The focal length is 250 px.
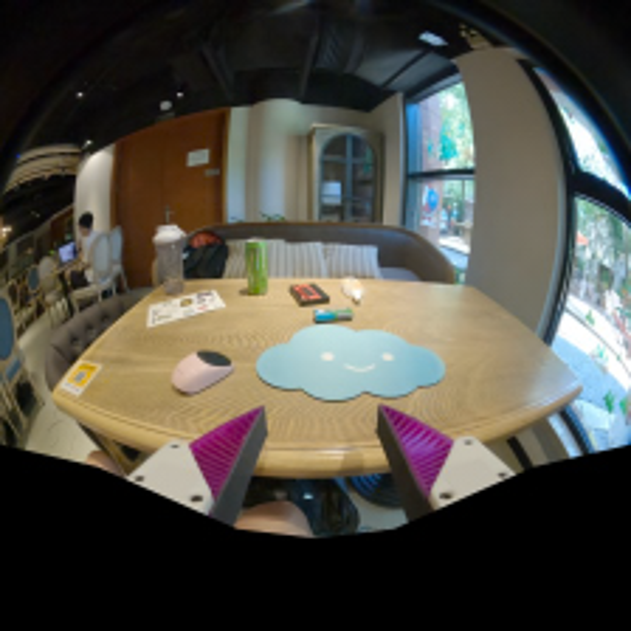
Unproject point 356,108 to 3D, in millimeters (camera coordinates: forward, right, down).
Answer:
(2416, 551, -2815)

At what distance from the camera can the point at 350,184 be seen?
8.294 feet

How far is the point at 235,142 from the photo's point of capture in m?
2.438

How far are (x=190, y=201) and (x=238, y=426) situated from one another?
3449 millimetres

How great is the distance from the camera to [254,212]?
284.7cm

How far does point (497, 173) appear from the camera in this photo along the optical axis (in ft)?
2.961

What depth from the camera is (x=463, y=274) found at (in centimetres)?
152.6

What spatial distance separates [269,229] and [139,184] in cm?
261.9

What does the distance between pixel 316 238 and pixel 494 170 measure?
50.61 inches

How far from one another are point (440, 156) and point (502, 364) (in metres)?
2.150

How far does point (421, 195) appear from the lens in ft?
6.970

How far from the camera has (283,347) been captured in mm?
443

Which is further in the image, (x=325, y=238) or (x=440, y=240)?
(x=440, y=240)

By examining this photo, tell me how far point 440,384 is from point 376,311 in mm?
279

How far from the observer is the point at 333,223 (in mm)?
1672

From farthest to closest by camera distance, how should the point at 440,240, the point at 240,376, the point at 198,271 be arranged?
the point at 440,240
the point at 198,271
the point at 240,376

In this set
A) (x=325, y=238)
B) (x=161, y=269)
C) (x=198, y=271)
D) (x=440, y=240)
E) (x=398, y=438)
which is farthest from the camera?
(x=440, y=240)

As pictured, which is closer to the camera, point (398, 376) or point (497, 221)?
point (398, 376)

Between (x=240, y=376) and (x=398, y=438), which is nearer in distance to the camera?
(x=398, y=438)

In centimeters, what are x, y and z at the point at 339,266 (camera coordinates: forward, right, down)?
(144.4, 14.0, -28.9)

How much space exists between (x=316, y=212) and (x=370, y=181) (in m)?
0.790

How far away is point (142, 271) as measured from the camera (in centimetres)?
293.7

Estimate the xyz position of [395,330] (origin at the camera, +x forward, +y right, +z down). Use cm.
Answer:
(50.9, 17.1, 3.4)
